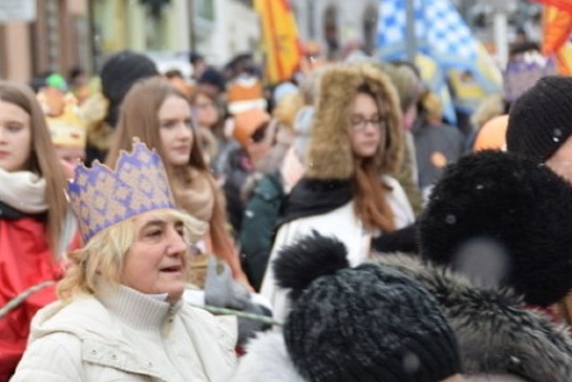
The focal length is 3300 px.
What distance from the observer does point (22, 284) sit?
10382mm

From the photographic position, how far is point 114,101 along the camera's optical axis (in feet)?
47.4

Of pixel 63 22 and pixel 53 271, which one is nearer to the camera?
pixel 53 271

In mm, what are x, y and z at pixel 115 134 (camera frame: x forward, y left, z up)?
(11451, 592, 195)

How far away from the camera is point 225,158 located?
21.9 metres

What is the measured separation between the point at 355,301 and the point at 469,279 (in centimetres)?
115

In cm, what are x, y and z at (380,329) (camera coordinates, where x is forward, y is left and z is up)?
(489, -14, -21)

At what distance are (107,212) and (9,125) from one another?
2603 mm

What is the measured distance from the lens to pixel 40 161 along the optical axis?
10646 millimetres

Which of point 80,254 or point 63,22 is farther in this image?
point 63,22

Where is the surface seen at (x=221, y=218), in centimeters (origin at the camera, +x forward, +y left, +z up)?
(1126, 22, -9)

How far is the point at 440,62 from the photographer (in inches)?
1006

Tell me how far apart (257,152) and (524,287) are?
47.4 feet

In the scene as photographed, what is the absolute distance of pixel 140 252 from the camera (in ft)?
25.9

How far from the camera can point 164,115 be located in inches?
441

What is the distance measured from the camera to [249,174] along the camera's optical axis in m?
20.8

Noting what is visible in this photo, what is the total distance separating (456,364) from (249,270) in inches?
350

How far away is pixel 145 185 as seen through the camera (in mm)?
8092

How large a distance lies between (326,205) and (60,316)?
4694 mm

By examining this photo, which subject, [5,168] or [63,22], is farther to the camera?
[63,22]

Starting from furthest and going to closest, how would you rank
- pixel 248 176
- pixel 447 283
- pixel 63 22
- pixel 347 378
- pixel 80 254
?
pixel 63 22 → pixel 248 176 → pixel 80 254 → pixel 447 283 → pixel 347 378

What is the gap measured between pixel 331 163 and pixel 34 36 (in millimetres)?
44720

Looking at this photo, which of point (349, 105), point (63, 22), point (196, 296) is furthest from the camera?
point (63, 22)
